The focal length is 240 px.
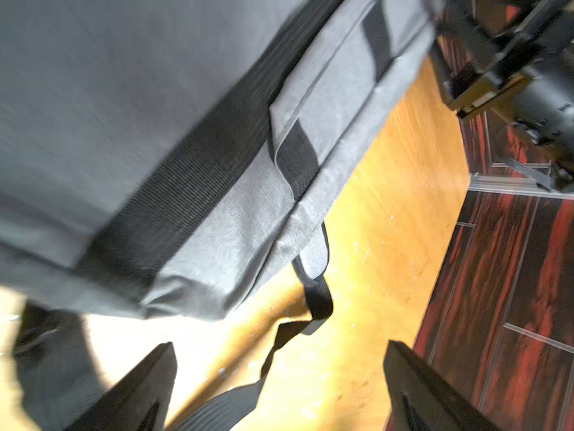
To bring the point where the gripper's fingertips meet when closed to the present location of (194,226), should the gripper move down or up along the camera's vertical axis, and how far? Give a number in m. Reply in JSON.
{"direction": "up", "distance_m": 0.043}

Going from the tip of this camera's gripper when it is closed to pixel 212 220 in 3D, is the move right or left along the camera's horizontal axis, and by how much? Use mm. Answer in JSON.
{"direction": "left", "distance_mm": 47}

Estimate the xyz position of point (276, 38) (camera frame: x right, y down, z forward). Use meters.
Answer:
(-0.008, -0.114, 0.166)

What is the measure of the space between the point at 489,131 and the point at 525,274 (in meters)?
0.330

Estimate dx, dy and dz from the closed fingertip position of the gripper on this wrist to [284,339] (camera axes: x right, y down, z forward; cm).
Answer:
(0.3, 8.3, 18.3)

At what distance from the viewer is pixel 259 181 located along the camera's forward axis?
185 millimetres

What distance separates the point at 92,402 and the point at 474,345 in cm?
75.5

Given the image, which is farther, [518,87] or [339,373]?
[339,373]

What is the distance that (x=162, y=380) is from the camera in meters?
0.083

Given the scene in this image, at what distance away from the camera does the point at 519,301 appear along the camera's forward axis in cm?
59.9

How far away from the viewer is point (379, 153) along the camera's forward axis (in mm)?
381

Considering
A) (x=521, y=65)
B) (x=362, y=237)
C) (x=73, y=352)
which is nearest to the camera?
(x=73, y=352)

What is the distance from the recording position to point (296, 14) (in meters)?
0.171

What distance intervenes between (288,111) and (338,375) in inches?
15.94

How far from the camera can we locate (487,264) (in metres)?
0.667

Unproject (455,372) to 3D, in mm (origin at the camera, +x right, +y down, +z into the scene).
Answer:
(400, 352, 608)

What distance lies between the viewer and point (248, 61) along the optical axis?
0.157m

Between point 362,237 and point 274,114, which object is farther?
point 362,237

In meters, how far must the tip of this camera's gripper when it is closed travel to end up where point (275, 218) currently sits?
0.120

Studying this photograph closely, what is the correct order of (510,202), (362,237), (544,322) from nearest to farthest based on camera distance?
(362,237) < (544,322) < (510,202)

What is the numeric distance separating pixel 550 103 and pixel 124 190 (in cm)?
31.0

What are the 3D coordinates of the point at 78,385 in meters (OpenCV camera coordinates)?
(-0.142, 0.108, 0.153)

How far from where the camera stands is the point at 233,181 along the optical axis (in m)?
0.171

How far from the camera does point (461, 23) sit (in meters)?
0.211

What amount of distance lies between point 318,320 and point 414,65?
282 mm

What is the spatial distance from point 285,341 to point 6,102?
28.5 centimetres

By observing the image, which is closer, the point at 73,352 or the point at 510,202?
the point at 73,352
